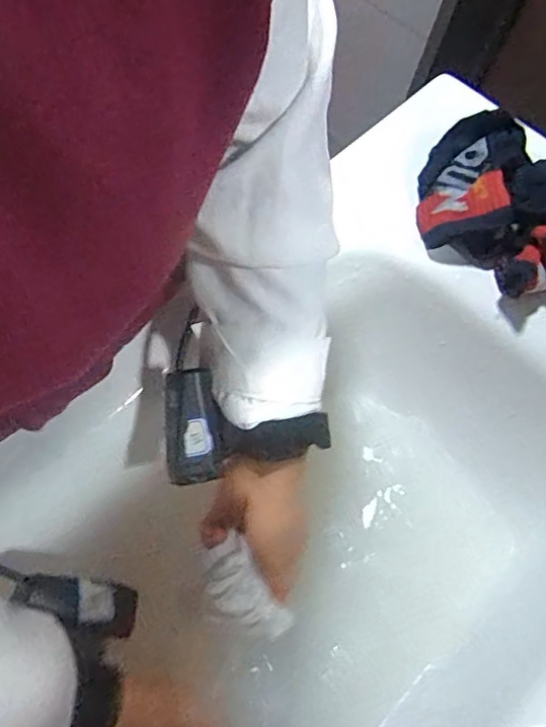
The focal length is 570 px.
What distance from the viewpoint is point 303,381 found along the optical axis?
336 millimetres

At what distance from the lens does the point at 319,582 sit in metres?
0.47

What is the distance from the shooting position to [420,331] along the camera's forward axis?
487mm

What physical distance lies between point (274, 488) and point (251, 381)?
0.07 metres

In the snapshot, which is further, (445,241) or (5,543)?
(445,241)

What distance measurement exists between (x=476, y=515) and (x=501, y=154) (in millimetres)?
282

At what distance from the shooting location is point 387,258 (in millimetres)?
467

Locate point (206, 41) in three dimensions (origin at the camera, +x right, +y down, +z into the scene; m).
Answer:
(-0.024, -0.118, 0.201)

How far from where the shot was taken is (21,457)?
14.37 inches

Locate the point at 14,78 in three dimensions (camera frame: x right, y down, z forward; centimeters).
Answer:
(-6.6, -7.4, 13.9)

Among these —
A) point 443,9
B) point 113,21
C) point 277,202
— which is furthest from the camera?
point 443,9

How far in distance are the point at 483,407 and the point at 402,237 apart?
154 millimetres

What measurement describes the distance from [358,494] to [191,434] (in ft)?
0.66

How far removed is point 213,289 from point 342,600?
0.28m

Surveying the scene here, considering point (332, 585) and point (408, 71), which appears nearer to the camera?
point (332, 585)

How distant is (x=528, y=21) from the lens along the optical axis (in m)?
1.19

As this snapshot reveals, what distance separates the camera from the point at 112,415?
389mm

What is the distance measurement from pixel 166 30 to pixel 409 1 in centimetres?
111.2

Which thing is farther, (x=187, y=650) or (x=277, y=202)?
(x=187, y=650)

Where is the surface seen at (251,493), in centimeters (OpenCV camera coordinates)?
(-1.4, 8.1, 36.2)

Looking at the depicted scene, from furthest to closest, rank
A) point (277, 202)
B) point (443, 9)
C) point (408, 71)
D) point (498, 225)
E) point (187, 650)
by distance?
point (408, 71) > point (443, 9) > point (498, 225) > point (187, 650) > point (277, 202)

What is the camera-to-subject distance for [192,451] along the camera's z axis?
342 mm

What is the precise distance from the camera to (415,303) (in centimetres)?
47.4
